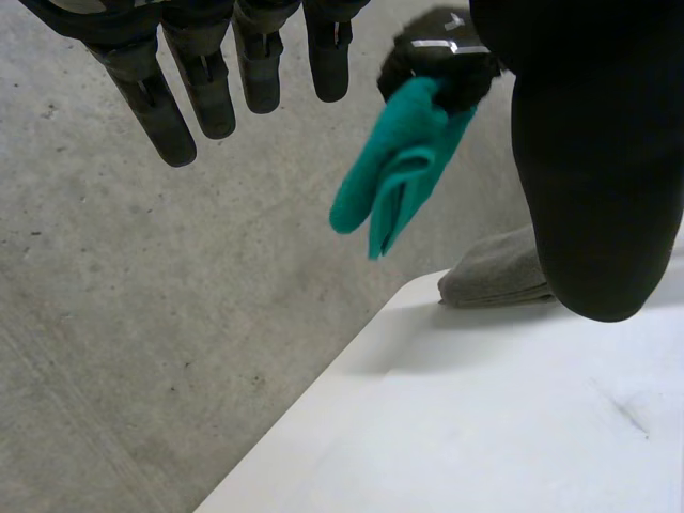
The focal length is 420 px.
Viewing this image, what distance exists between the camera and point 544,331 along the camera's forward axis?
19.91 inches

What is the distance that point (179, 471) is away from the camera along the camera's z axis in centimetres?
58.1

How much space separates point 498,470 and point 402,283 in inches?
24.66

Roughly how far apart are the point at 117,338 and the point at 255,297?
0.735 feet

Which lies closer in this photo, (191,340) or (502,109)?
(191,340)

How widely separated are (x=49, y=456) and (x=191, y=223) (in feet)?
1.18

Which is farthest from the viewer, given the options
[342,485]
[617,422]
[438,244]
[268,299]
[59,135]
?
[438,244]

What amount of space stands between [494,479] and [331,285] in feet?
1.71

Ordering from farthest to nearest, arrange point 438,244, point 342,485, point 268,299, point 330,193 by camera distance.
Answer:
point 438,244 → point 330,193 → point 268,299 → point 342,485

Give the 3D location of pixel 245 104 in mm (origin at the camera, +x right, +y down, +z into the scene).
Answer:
(-185, -295, 792)

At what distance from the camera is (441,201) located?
1164mm

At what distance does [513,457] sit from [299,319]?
47.0 cm

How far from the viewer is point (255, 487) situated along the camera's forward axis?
1.791 feet

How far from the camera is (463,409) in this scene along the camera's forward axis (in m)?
0.46

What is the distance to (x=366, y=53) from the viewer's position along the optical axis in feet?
3.56

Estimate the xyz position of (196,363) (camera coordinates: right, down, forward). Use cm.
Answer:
(-22.1, 15.6, 62.9)

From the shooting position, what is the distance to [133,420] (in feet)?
1.83

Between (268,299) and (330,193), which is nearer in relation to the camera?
(268,299)

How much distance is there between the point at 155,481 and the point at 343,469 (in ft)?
0.89

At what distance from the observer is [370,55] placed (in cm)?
109.7

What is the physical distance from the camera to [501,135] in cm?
151.5

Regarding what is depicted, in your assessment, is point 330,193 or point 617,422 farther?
point 330,193

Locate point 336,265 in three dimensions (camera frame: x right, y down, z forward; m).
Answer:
(-0.014, 0.011, 0.856)
